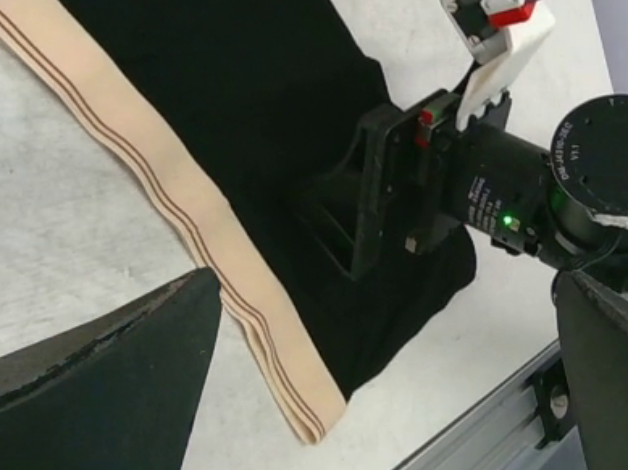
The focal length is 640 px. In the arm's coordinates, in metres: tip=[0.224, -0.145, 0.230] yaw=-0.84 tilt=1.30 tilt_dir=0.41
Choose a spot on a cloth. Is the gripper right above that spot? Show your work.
Cloth: at (183, 28)
Going straight down, the gripper lands at: (55, 326)
Offset right in the picture ≈ 0.039 m
Offset up in the picture ≈ 0.169 m
Picture right, in the arm's axes = (cos(yaw), sin(yaw)) = (cos(-0.84), sin(-0.84)) = (0.667, -0.745)
Picture up, in the arm's axes = (-sin(yaw), cos(yaw)) = (0.745, 0.667)
Move = offset right · picture right + offset up · picture up = 0.039 · (0.667, -0.745) + 0.169 · (0.745, 0.667) = (0.152, 0.084) m
Goal = tip + move = (0.224, -0.145) + (0.152, 0.084) = (0.376, -0.061) m
Length of the move = √(0.152² + 0.084²) = 0.174 m
Lined up (within 0.02 m)? 0.174 ≥ 0.02, so no
